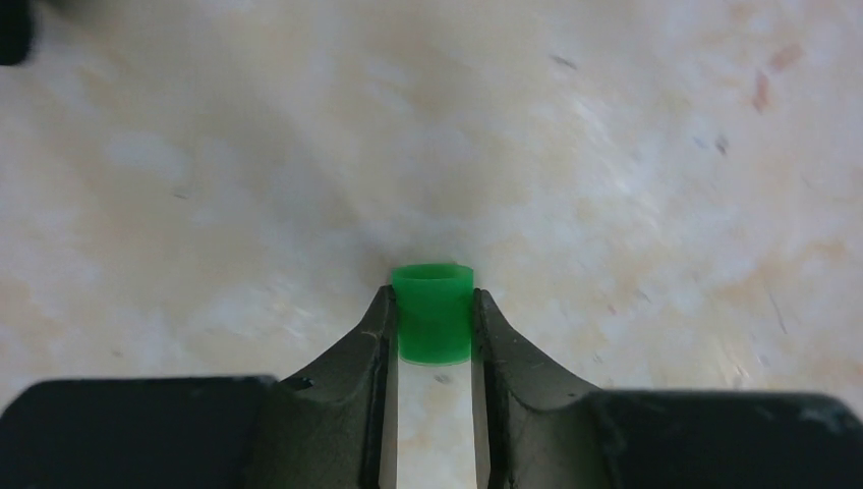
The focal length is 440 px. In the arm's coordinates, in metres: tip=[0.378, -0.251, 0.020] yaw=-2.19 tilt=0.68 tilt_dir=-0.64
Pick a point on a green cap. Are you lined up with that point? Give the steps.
Green cap: at (433, 285)
Spot straight below the gripper: (438, 301)
Gap right in the picture ~ -0.002 m
Gap up in the picture ~ 0.010 m
Picture right, in the arm's axes = (cos(yaw), sin(yaw)) = (cos(-2.19), sin(-2.19)) = (-0.580, -0.814)
Picture up, in the arm's axes = (-sin(yaw), cos(yaw)) = (0.814, -0.580)
Move = gap right * picture right + gap up * picture up = -0.002 * (-0.580, -0.814) + 0.010 * (0.814, -0.580) = (0.009, -0.004) m
New position = tip + move = (0.378, -0.251) + (0.009, -0.004) = (0.387, -0.255) m
Length of the move = sqrt(0.009**2 + (-0.004)**2) = 0.010 m
Lined up (within 0.02 m)? 0.010 < 0.02, so yes
